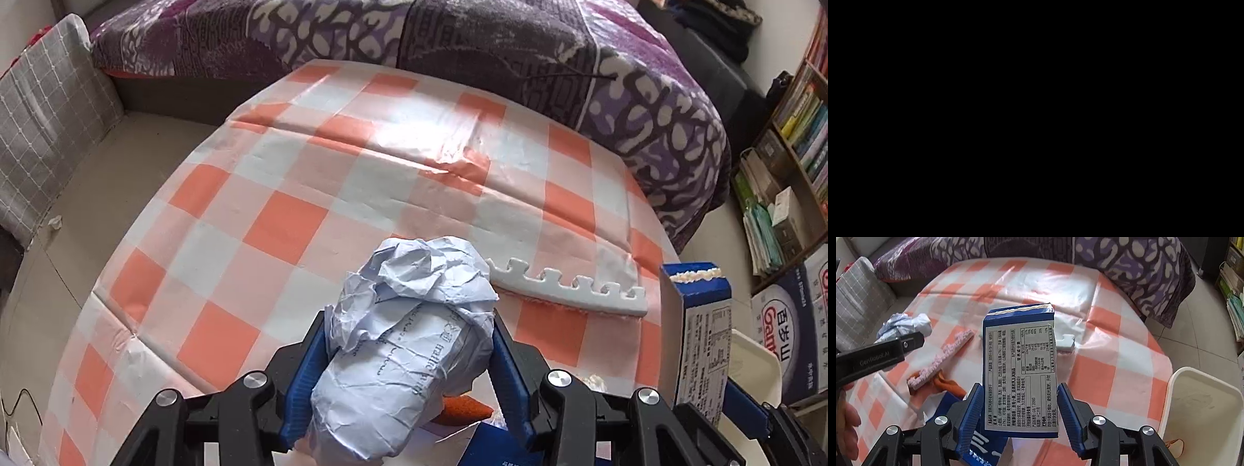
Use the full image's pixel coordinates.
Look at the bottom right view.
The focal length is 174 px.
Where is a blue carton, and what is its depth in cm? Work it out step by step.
Pixel: (1019, 374)
Endpoints: (982, 370), (1055, 370)
Apparent size = 1055 - 982 = 73 px
Physical size ~ 5.1 cm
Distance from the camera = focal length * physical size / apparent size = 174 * 5.1 / 73 = 12.2 cm
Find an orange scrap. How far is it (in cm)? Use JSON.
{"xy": [947, 383], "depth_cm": 22.9}
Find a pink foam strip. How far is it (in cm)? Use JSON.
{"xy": [942, 358], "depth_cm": 25.1}
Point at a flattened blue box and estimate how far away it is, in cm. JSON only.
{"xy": [981, 459], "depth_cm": 14.5}
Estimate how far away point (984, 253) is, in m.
0.47
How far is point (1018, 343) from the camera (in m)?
0.12
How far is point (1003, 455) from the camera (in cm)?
14.8
